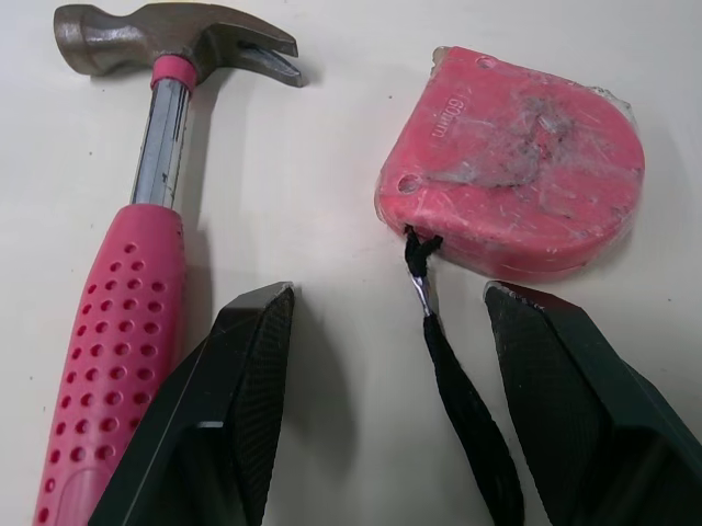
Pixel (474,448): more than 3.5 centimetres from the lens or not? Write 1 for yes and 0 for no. 1
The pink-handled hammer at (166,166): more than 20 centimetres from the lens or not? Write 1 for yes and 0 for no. 0
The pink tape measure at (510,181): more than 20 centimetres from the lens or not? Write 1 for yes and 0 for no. 0
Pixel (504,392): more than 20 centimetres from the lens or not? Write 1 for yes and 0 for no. 0
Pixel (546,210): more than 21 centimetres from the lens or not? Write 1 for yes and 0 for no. 0
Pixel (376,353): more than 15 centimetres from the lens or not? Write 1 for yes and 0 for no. 0
